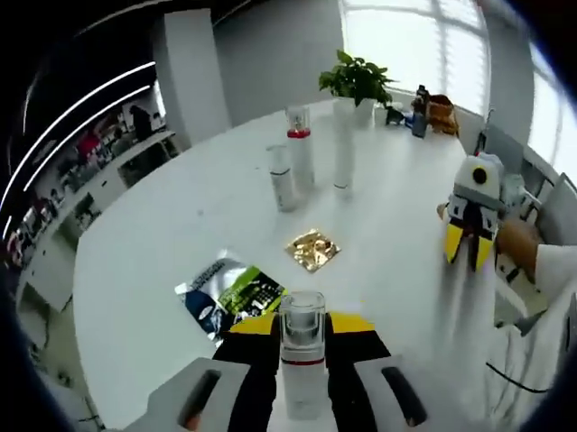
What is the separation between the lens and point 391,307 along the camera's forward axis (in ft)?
0.592

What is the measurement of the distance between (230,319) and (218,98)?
312.8 cm

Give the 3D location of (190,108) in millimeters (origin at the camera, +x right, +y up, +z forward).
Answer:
(-1413, 1545, 2156)

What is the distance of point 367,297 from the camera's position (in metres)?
0.196

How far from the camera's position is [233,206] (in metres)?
0.346

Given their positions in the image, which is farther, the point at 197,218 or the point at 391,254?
the point at 197,218

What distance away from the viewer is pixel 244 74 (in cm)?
260.2

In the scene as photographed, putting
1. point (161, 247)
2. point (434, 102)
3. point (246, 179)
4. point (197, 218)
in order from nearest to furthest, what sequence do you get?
point (161, 247), point (197, 218), point (246, 179), point (434, 102)

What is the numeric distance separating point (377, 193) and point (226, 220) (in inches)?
11.44

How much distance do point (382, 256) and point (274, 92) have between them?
10.188 feet

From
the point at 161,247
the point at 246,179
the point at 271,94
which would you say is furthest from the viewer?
the point at 271,94

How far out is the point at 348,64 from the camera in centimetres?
66.2

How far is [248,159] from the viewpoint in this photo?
1.666ft

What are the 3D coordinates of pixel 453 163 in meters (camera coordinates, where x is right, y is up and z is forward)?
(0.583, 0.198, 0.472)

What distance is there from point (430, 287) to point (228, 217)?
0.334 m

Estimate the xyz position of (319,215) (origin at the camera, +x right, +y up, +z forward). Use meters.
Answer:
(0.050, 0.002, 0.311)

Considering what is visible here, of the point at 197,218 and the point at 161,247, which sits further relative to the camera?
the point at 197,218

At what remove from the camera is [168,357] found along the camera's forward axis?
14.3 centimetres

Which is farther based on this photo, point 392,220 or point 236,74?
point 236,74

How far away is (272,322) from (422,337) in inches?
7.23

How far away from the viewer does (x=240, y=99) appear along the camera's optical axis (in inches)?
117.73

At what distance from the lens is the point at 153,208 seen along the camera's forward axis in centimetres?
37.5

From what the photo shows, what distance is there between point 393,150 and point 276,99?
2720 mm
